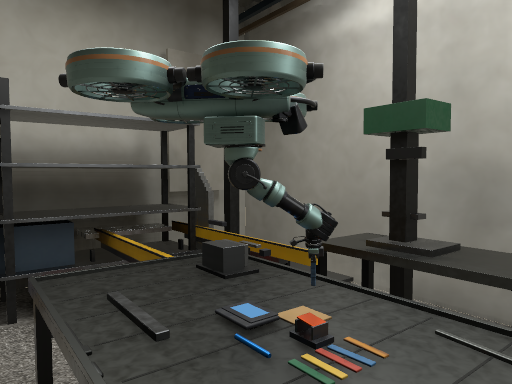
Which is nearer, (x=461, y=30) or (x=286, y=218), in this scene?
(x=461, y=30)

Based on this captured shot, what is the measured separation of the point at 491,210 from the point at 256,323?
10.647 ft

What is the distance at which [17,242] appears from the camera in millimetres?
3830

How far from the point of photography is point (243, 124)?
1.067m

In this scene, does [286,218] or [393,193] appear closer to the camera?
[393,193]

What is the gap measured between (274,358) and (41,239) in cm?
351.3

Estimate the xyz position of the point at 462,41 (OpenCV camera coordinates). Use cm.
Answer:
(213.3, -155.5, 393.0)

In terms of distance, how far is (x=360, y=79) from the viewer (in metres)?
4.947

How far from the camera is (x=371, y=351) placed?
133.4 cm

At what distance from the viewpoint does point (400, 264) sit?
3133 millimetres

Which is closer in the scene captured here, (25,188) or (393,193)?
(393,193)

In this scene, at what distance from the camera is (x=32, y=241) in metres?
3.910

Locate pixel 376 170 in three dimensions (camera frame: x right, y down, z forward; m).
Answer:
(1.520, -0.271, 4.798)

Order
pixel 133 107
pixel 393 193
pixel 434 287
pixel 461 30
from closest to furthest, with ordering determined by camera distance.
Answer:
pixel 133 107 → pixel 393 193 → pixel 461 30 → pixel 434 287

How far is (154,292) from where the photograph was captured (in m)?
2.033

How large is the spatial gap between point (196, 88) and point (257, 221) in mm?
5762

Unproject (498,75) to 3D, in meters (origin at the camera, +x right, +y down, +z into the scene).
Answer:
(2.344, -1.126, 3.677)

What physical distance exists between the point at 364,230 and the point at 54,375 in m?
3.723

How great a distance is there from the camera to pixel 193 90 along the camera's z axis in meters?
1.094

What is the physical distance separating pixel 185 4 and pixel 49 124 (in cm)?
291.8

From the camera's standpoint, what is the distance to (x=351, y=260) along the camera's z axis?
16.915 feet

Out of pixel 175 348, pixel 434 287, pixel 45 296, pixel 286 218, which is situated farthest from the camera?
pixel 286 218

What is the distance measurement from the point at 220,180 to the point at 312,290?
456.8cm
